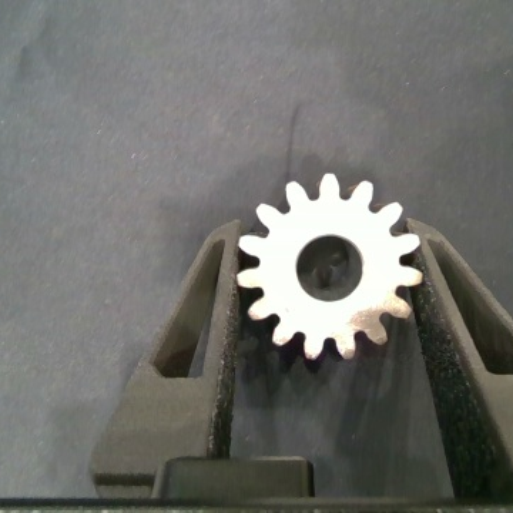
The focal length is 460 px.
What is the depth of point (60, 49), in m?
0.125
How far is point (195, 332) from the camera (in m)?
0.091
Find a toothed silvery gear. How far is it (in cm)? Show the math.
Location: (331, 215)
Edges: (329, 174), (329, 338)
Size in pixels = 338 - 174 = 164 px
True size ≈ 3.7 cm
Distance from the camera = focal length * true size / size in pixels = 460 * 3.7 / 164 = 10.4 cm
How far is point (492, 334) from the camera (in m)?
0.087
